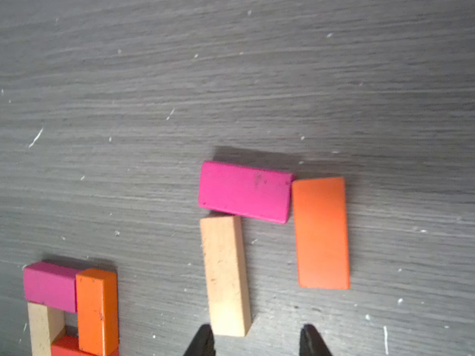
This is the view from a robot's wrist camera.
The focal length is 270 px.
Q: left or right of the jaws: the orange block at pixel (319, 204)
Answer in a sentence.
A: In the photo, the orange block at pixel (319, 204) is found to the right of the gripper.
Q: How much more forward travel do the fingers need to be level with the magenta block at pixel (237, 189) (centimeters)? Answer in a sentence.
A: The remaining forward travel before the fingers are even with the magenta block at pixel (237, 189) is 8.5 centimeters.
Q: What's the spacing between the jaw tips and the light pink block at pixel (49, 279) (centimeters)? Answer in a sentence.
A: The distance separating the light pink block at pixel (49, 279) from the fingertips is 21.9 centimeters.
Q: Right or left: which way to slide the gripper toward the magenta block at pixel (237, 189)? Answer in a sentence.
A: The magenta block at pixel (237, 189) is positioned to the gripper's left.
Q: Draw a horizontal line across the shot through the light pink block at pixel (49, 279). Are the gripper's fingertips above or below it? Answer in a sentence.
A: The gripper's fingertips appear below the light pink block at pixel (49, 279) in the shot.
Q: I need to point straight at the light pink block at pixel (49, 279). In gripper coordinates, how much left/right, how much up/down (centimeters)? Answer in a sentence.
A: To line the gripper up with the light pink block at pixel (49, 279) in its own frame, it should move 17.9 centimeters to the left and 7.7 centimeters down.
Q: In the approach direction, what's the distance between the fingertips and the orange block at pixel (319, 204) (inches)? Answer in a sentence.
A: The along-axis distance from the fingertips to the orange block at pixel (319, 204) works out to 2.7 inches.
